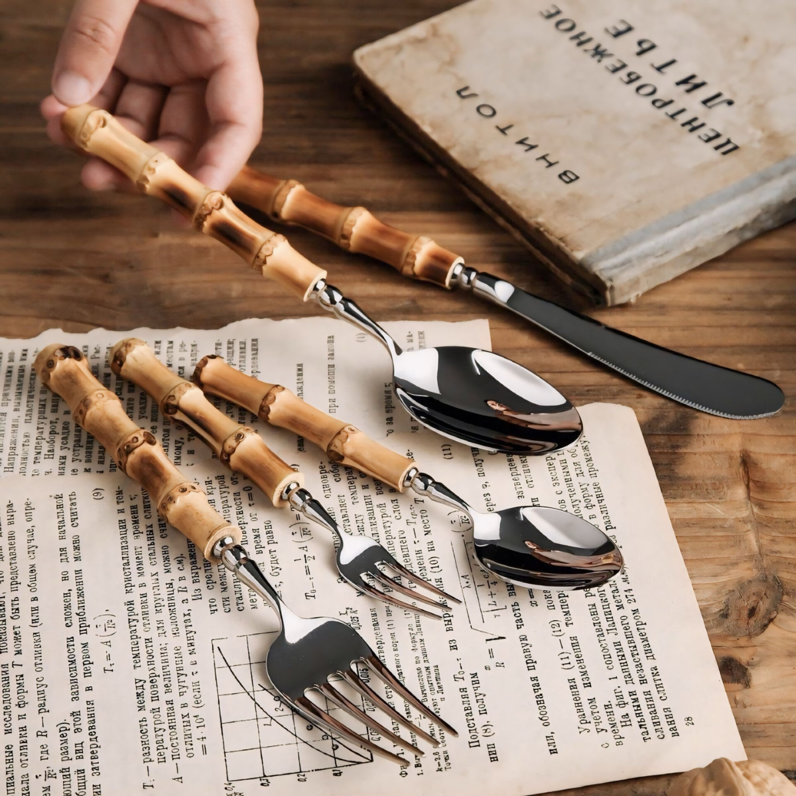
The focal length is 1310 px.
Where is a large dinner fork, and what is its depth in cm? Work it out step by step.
Position in the image: (221, 544)
Opposite edges: (43, 349), (406, 763)
Size in pixels = sqrt((406 - 43)^2 + (763 - 349)^2) = 551 px
Actual size ≈ 16.1 cm
Depth = focal length * actual size / size in pixels = 1310 * 16.1 / 551 = 38.3 cm
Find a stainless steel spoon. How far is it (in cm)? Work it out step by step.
Position in the image: (419, 375)
Opposite edges: (65, 113), (558, 447)
Size in pixels = sqrt((558 - 65)^2 + (447 - 113)^2) = 595 px
Actual size ≈ 19.6 cm
Depth = focal length * actual size / size in pixels = 1310 * 19.6 / 595 = 43.2 cm
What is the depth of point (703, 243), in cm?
45.7
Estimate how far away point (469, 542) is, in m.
0.397
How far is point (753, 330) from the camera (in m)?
0.451
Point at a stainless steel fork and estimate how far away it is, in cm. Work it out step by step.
Position in the image: (270, 476)
Opposite edges: (115, 345), (440, 617)
Size in pixels = sqrt((440 - 115)^2 + (617 - 345)^2) = 424 px
Actual size ≈ 13.0 cm
Depth = focal length * actual size / size in pixels = 1310 * 13.0 / 424 = 40.2 cm
